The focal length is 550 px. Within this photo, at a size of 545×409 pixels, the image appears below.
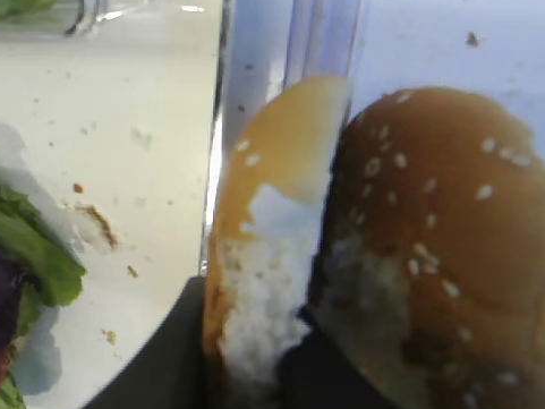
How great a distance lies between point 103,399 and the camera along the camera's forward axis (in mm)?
75

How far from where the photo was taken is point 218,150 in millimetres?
181

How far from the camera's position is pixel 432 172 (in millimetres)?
99

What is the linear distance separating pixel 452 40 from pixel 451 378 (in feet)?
0.317

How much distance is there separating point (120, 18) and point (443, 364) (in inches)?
5.39

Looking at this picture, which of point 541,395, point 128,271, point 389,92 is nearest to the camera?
point 541,395

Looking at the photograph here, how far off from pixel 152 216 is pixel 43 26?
0.243 ft

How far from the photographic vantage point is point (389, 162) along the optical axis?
105 mm

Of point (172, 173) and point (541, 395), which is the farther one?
point (172, 173)

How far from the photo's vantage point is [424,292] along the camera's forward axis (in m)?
0.098

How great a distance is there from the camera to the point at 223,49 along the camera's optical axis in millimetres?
168

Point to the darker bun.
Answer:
(465, 255)

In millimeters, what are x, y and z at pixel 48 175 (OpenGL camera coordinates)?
(-82, 11, -199)

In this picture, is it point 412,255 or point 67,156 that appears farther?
point 67,156

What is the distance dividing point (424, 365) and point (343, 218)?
29 mm

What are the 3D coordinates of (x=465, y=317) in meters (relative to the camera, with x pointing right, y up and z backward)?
(0.031, -0.018, -0.095)

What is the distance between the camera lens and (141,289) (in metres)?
0.209

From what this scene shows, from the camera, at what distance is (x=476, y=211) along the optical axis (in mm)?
94
